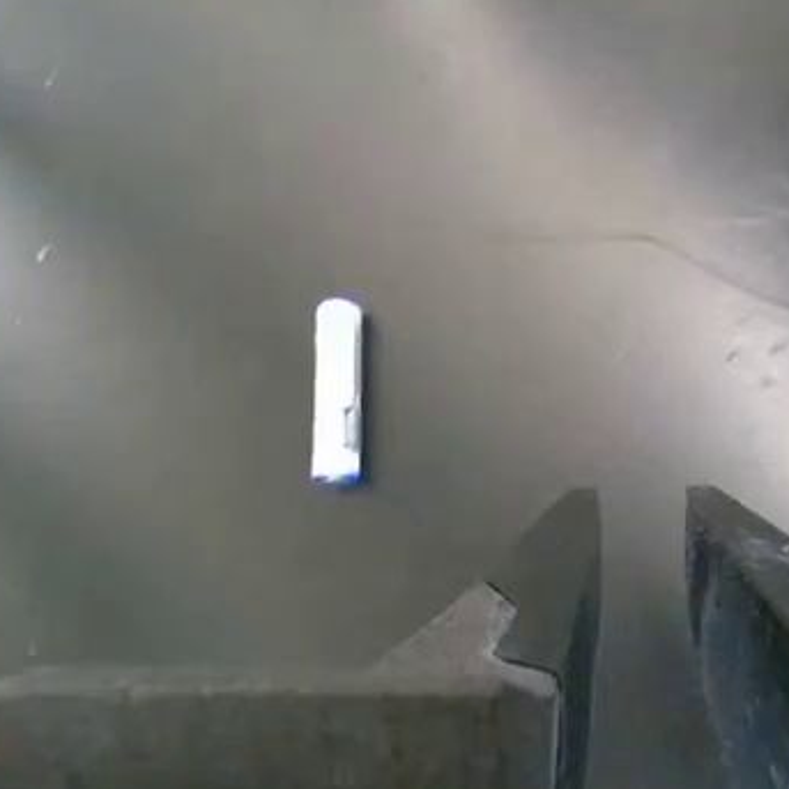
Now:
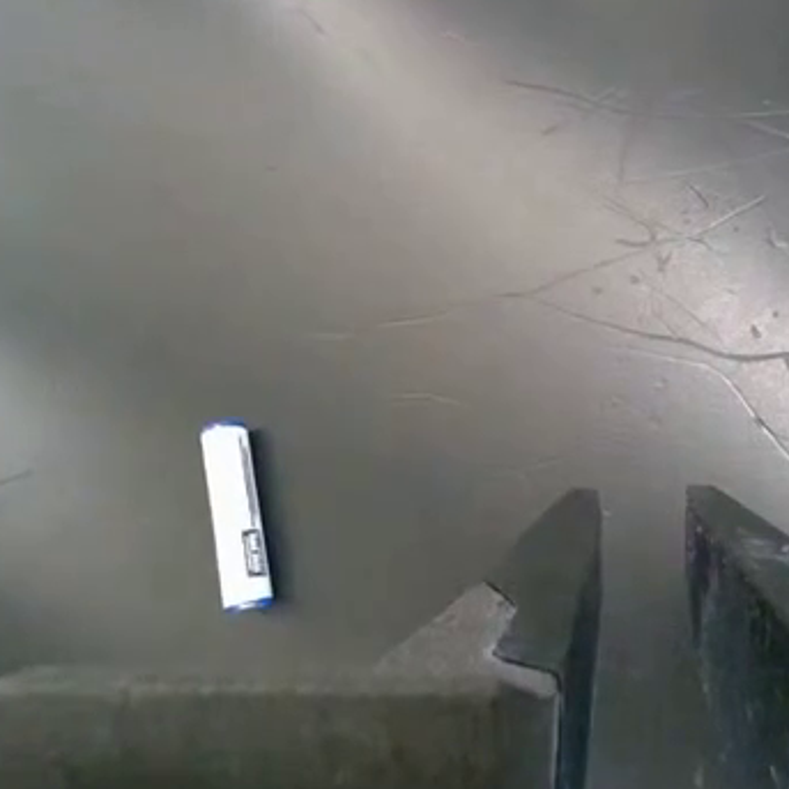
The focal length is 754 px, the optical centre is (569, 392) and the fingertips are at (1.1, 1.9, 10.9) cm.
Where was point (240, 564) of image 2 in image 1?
[335, 435]
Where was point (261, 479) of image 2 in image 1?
[367, 361]
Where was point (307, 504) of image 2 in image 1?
[407, 395]
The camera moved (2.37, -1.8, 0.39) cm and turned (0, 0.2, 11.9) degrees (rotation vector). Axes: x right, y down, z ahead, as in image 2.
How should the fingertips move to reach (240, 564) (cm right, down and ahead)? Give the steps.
Same point in image 1: (335, 435)
Lens distortion: small
Corrected for the turn = (335, 435) rotated by (0, -0.2, -11.9) degrees = (346, 483)
Shift in x = 346 - 240 = 106 px
Pixels from centre = 346 - 569 = -223 px
Depth = (focal length × move right - pixels from centre × move ahead) / shift = (754 × 2.37 - (-223) × 0.39) / 106 = (1786.98 - (-86.97)) / 106 = 1873.95 / 106 = 17.7 cm
Right of the camera = (x - centre x) × depth / focal length = (240 - 569) × 17.7 / 754 = -7.7 cm
Down from the camera = (y - centre y) × depth / focal length = (564 - 392) × 17.7 / 754 = 4.0 cm
Offset = (right, down, depth) - fingertips = (-7.7, 4.0, 17.7) - (1.1, 1.9, 10.9) = (-8.8, 2.1, 6.8) cm
Would closing now pinch that exact spot? no
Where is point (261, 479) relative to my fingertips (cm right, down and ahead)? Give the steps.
Same point in image 1: (367, 361)
Lens distortion: small
Corrected for the turn = (367, 361) rotated by (0, -0.2, -11.9) degrees = (362, 404)
Shift in x = 362 - 261 = 101 px
Pixels from centre = 362 - 569 = -207 px
Depth = (focal length × move right - pixels from centre × move ahead) / shift = (754 × 2.37 - (-207) × 0.39) / 101 = (1786.98 - (-80.73)) / 101 = 1867.71 / 101 = 18.5 cm
Right of the camera = (x - centre x) × depth / focal length = (261 - 569) × 18.5 / 754 = -7.6 cm
Down from the camera = (y - centre y) × depth / focal length = (479 - 392) × 18.5 / 754 = 2.1 cm
Offset = (right, down, depth) - fingertips = (-7.6, 2.1, 18.5) - (1.1, 1.9, 10.9) = (-8.7, 0.2, 7.6) cm
Would closing now pinch that exact spot? no
